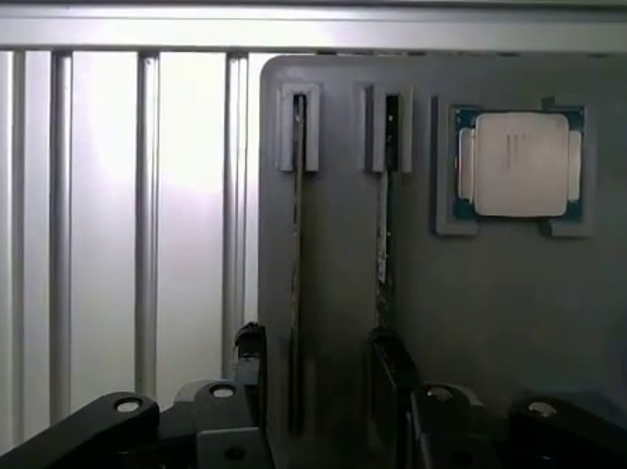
depth from camera for the square processor near [519, 162]
No need to be exact.

22 cm.

What would you say the width of the square processor near [519, 162] is? No need to be exact.

5 cm.

